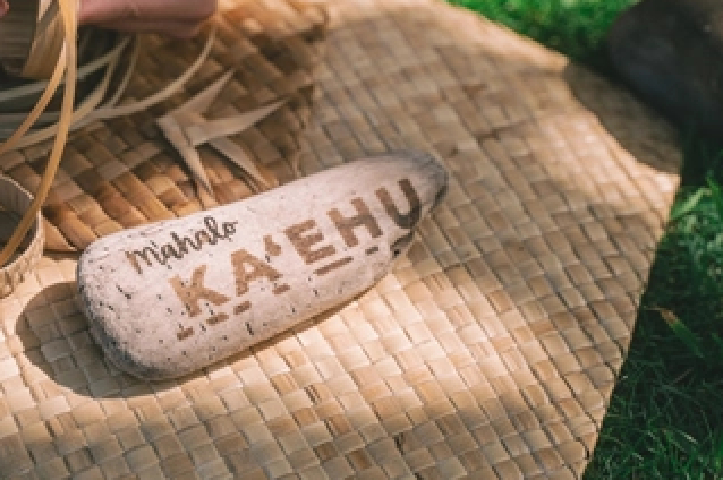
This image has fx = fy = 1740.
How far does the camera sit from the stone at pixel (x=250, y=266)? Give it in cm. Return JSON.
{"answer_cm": 77.1}

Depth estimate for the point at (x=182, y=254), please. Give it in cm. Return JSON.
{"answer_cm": 76.8}

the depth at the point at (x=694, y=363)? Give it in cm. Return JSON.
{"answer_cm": 84.2}

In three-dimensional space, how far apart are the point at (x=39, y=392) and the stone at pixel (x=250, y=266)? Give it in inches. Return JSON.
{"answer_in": 4.2}

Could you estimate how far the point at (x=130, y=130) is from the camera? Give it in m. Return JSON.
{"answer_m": 0.866}

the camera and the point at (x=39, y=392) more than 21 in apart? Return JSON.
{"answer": true}

